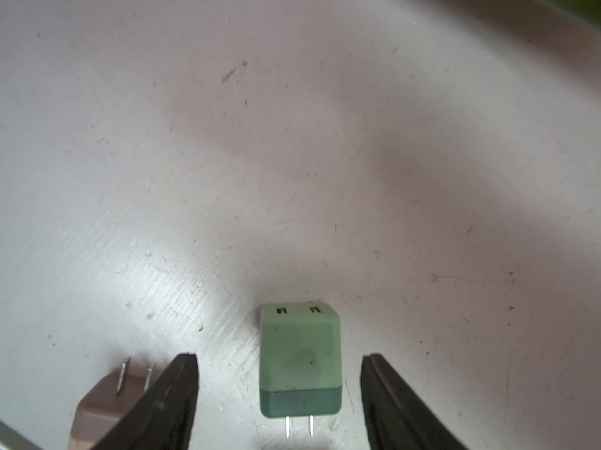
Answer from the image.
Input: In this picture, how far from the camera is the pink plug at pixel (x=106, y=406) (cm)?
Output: It's roughly 11.4 centimetres from the lens.
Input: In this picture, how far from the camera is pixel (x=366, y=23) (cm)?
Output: It's roughly 15.2 centimetres from the lens.
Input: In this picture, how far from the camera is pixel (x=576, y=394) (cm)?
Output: It's roughly 17.8 centimetres from the lens.
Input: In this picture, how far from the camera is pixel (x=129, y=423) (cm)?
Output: It's roughly 6.4 centimetres from the lens.
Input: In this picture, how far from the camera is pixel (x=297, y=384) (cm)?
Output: It's roughly 11.8 centimetres from the lens.
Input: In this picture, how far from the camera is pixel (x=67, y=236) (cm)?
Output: It's roughly 12.8 centimetres from the lens.
